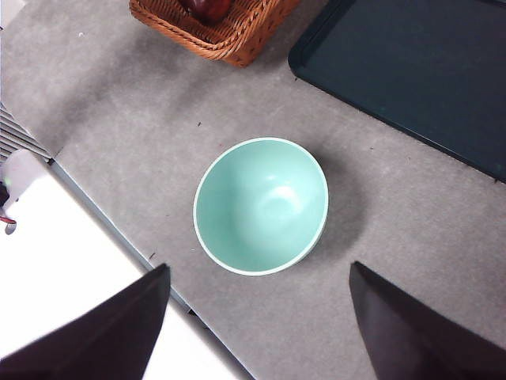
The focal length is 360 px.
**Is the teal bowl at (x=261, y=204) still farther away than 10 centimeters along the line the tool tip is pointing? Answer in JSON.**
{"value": true}

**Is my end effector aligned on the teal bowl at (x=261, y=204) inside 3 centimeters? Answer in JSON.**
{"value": false}

